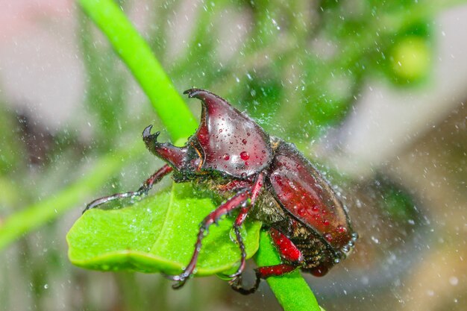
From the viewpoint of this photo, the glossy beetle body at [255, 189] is 14.2 centimeters away.
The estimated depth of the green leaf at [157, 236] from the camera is 12.1 centimeters.
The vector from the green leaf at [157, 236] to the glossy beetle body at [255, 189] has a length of 2.7 centimeters.
